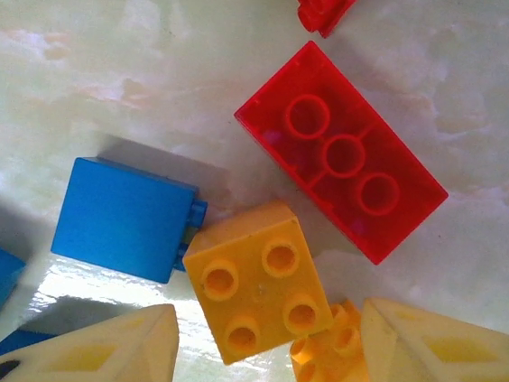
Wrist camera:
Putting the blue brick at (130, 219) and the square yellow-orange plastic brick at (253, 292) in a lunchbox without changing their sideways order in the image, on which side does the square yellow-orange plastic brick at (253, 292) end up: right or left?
right
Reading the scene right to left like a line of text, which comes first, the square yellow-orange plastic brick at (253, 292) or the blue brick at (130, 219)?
the square yellow-orange plastic brick
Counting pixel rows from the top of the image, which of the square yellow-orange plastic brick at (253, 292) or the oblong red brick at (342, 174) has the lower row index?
the oblong red brick
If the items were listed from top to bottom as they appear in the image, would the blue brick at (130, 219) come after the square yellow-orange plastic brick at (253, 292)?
no
